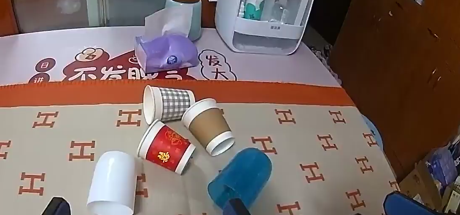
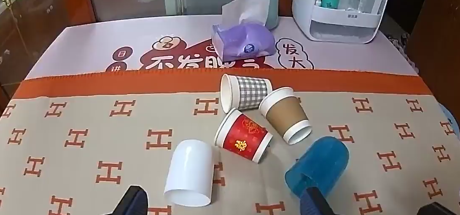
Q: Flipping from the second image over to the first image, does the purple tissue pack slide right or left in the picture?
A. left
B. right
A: A
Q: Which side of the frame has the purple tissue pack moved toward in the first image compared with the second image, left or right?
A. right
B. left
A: B
